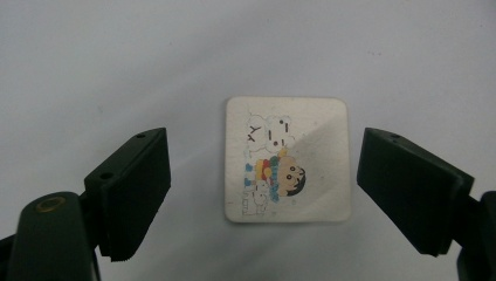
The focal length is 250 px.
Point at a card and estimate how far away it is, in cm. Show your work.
Position in the image: (288, 178)
Edges: (287, 97), (287, 221)
Span in the image = 221 - 97 = 124 px
Actual span ≈ 5.8 cm
Depth = focal length × actual span / span in the image = 250 × 5.8 / 124 = 11.7 cm
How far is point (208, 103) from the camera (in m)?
0.122
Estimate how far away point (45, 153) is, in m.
0.115
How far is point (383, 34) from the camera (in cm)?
13.2
